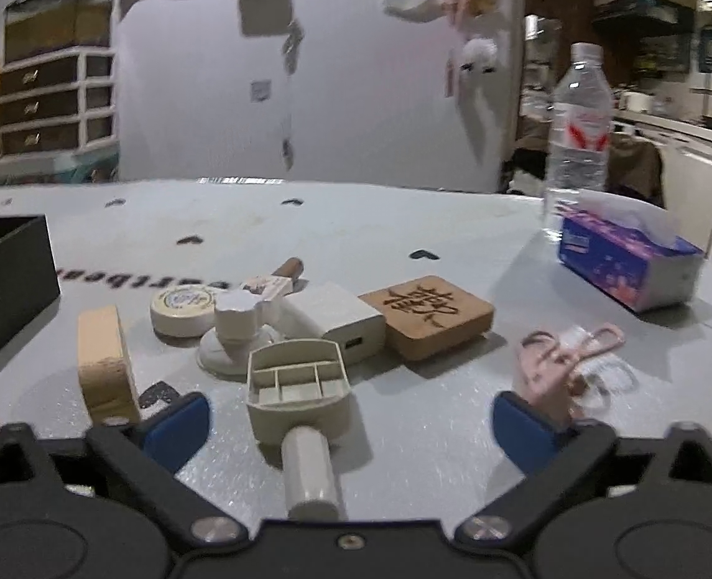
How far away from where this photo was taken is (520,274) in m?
0.382

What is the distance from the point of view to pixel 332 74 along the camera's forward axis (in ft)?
3.574

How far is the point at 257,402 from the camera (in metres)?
0.206

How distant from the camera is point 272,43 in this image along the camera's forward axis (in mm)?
1066

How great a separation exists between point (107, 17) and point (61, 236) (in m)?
0.988

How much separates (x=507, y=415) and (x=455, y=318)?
0.513 ft

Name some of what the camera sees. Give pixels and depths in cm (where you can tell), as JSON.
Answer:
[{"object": "carved wooden block", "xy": [433, 314], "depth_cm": 27.5}, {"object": "round tin", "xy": [184, 308], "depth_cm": 27.8}, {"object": "tissue pack", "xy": [628, 261], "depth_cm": 31.6}, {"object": "water bottle", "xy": [579, 130]}, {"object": "white knob", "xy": [237, 329], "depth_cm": 24.4}, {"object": "white charger", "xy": [336, 320], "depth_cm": 25.1}]

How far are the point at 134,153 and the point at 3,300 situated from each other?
1.140m

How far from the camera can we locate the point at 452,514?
0.541 ft

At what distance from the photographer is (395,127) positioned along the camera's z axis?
1.132 metres

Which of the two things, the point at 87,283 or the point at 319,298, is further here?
the point at 87,283

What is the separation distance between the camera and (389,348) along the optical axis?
27.4 centimetres

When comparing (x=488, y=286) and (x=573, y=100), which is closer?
(x=488, y=286)

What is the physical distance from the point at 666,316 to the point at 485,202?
0.322m

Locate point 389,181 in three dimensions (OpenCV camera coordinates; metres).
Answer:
(0.088, -0.283, 1.192)

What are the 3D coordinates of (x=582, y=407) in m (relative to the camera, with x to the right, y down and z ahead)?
(0.120, 0.063, 0.219)

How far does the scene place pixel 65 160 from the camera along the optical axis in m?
0.981

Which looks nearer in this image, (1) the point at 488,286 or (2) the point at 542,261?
(1) the point at 488,286
